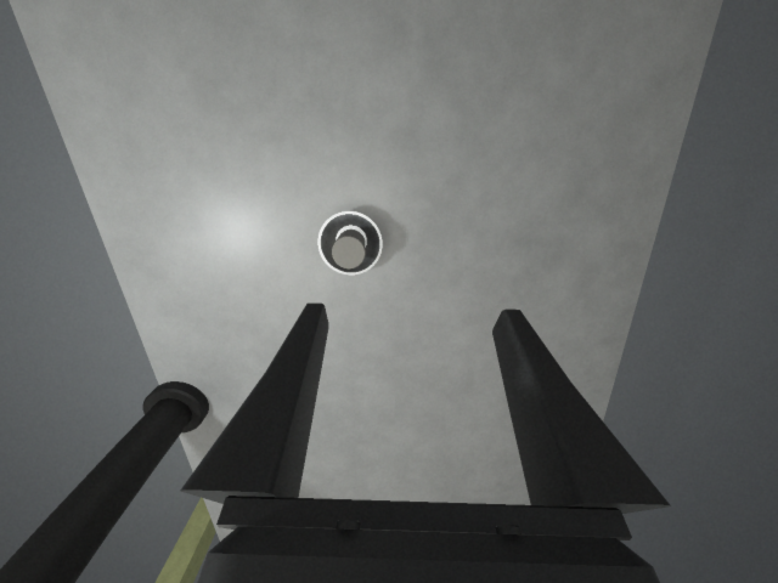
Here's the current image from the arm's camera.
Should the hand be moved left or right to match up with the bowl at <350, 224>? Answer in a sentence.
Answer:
To center on the bowl at <350, 224>, the arm must translate left.
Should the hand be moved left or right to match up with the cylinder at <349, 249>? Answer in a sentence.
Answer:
To center on the cylinder at <349, 249>, the arm must translate left.
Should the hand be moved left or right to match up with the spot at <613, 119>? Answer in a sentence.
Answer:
To center on the spot at <613, 119>, the arm must translate right.
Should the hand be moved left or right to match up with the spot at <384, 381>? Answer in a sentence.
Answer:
To center on the spot at <384, 381>, the arm must translate left.
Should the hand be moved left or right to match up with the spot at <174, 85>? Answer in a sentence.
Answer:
To center on the spot at <174, 85>, the arm must translate left.
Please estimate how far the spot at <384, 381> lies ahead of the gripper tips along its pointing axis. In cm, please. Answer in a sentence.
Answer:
The forward offset of the spot at <384, 381> from the gripper's fingertips along the gripper's pointing direction is 14.0 cm.
